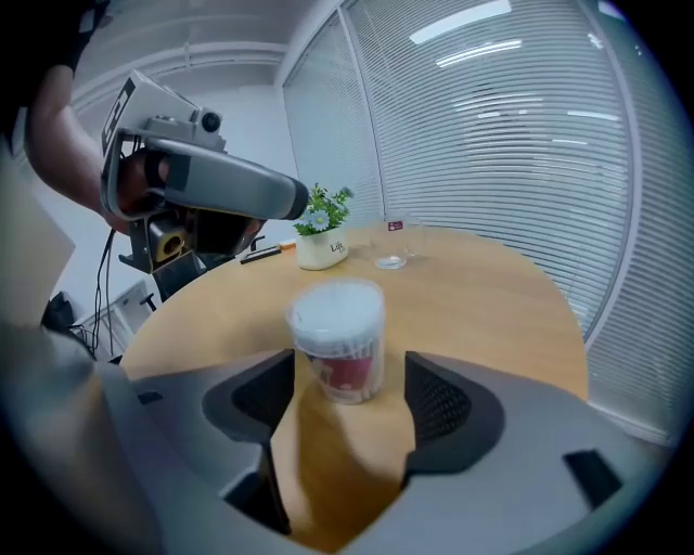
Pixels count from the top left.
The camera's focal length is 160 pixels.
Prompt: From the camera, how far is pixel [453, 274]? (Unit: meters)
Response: About 0.248 m.

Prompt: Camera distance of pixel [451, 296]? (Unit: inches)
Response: I'd estimate 7.8 in.

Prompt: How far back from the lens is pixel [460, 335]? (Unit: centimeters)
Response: Close to 13.8 cm.

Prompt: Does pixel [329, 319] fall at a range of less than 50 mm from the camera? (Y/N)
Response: N

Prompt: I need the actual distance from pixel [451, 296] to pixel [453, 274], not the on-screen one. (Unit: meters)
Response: Looks like 0.070 m.

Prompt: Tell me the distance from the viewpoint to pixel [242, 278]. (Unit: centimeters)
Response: That's 39.7 cm.

